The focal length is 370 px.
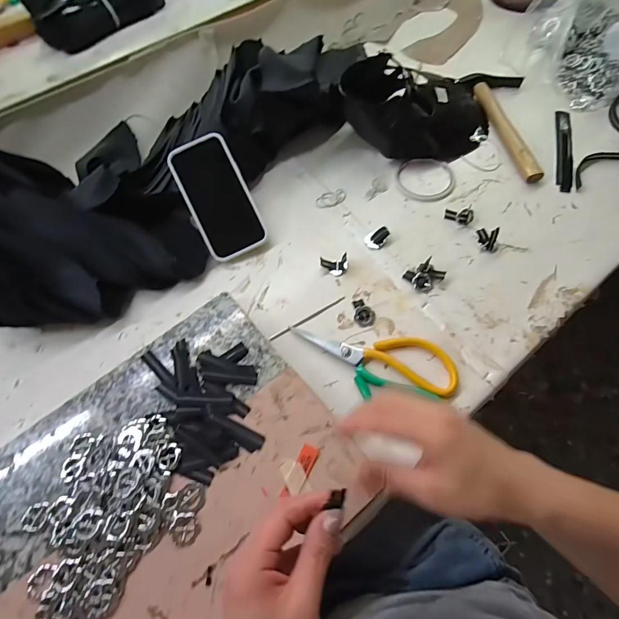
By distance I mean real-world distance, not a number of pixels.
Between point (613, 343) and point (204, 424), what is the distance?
122.8 centimetres

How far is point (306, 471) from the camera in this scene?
0.354 metres

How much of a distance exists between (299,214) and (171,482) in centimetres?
36.1

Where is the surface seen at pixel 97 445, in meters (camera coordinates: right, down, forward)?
(-0.212, 0.135, 0.385)

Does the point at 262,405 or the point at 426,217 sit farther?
the point at 426,217

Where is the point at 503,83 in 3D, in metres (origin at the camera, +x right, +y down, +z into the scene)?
(0.335, -0.391, 0.602)

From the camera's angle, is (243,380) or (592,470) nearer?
(243,380)

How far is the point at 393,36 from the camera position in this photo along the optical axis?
27.86 inches

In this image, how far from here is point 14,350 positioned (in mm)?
474

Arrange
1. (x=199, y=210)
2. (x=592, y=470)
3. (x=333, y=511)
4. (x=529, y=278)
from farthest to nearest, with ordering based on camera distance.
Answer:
(x=592, y=470), (x=199, y=210), (x=529, y=278), (x=333, y=511)

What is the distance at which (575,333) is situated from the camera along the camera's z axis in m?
1.089

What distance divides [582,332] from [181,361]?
1.175 meters

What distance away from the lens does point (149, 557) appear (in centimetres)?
33.9

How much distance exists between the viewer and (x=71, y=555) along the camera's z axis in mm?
337

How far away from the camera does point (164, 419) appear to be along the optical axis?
391 mm

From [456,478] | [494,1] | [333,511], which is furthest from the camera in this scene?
[494,1]

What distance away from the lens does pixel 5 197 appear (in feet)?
1.529

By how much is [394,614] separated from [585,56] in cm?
85.8

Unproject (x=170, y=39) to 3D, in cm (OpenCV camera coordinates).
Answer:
(-23.7, -46.3, 61.4)

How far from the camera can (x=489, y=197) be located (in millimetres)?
504

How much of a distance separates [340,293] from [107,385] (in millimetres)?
285

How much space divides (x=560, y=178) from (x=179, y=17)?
0.697 m

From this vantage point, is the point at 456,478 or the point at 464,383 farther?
the point at 464,383
